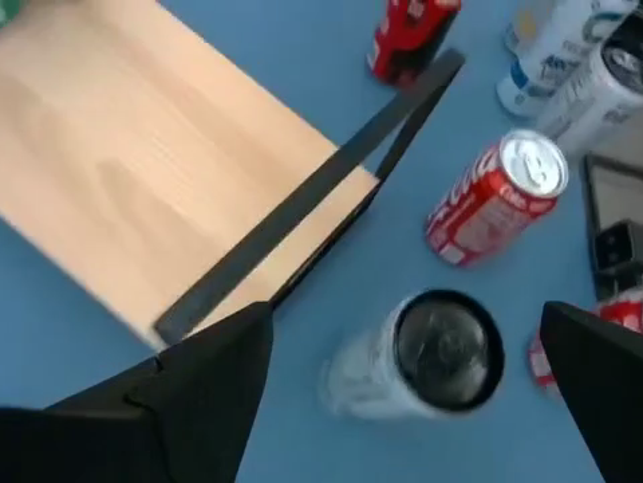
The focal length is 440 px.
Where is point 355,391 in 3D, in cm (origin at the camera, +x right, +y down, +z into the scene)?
(1.9, 8.1, 23.3)

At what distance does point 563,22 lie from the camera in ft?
1.26

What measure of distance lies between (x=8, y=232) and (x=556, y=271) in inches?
17.66

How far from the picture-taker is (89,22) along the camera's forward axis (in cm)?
34.8

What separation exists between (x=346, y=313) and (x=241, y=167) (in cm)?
13.5

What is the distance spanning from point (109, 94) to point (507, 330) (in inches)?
14.30

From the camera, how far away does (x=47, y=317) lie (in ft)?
0.97

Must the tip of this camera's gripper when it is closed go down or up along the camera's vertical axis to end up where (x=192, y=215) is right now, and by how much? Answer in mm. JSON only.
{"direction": "up", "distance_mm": 38}

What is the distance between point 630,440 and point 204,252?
0.842 feet

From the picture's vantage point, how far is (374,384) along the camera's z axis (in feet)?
0.65

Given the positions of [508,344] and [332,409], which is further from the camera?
[508,344]

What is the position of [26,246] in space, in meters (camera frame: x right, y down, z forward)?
(-0.198, 0.003, 0.313)

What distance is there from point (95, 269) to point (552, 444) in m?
0.35

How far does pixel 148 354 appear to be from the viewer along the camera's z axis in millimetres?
301

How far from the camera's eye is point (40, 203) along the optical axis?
0.28 metres

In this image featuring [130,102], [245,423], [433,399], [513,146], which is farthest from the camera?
[130,102]

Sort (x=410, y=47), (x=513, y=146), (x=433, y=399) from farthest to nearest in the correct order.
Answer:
(x=410, y=47)
(x=513, y=146)
(x=433, y=399)

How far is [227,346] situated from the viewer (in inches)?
3.22

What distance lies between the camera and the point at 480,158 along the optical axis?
0.977 feet

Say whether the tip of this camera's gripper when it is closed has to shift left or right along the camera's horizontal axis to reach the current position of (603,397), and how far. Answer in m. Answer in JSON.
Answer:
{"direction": "right", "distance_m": 0.032}

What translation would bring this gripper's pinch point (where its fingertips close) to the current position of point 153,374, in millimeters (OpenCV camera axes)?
(-48, 1, -37)

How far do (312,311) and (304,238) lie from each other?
0.06 metres

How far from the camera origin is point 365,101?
44.0cm

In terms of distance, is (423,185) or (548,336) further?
(423,185)

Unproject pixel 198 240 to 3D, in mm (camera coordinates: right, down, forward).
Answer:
(-79, 0, 293)

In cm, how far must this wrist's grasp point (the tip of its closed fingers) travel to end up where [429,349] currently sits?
8.1

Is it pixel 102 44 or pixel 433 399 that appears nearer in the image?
pixel 433 399
